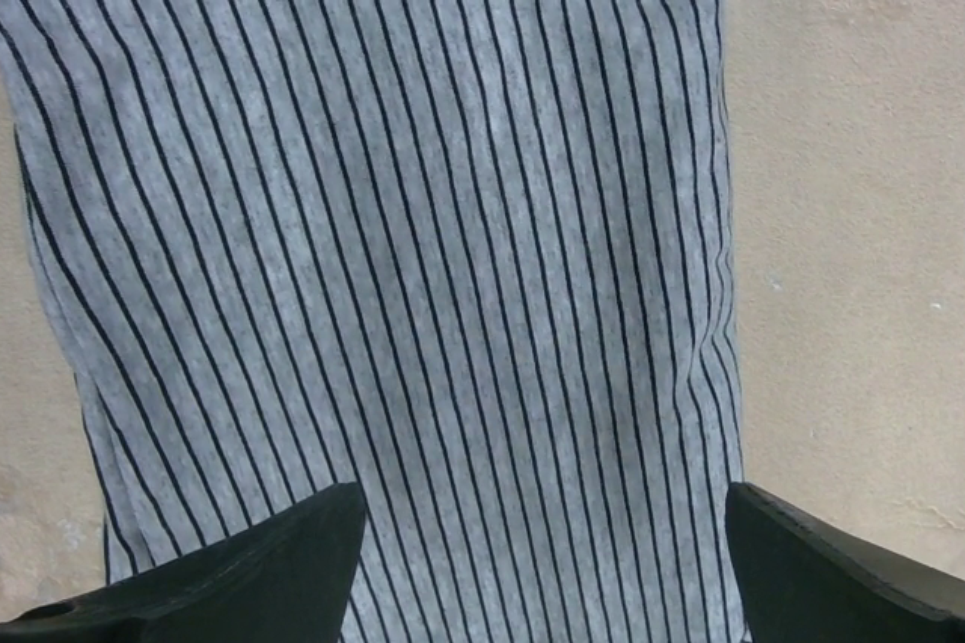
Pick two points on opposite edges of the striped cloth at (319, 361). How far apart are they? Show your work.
True size: about 18.1 cm
Edge pixels: (70, 361), (736, 361)
Size in the image = 736 - 70 = 666 px
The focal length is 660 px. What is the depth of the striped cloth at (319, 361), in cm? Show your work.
Depth = focal length * true size / size in the image = 660 * 18.1 / 666 = 17.9 cm
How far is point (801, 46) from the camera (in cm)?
18.1
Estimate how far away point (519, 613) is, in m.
0.207
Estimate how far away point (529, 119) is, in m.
0.171
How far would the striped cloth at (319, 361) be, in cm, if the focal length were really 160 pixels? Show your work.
Depth = focal length * true size / size in the image = 160 * 18.1 / 666 = 4.3 cm
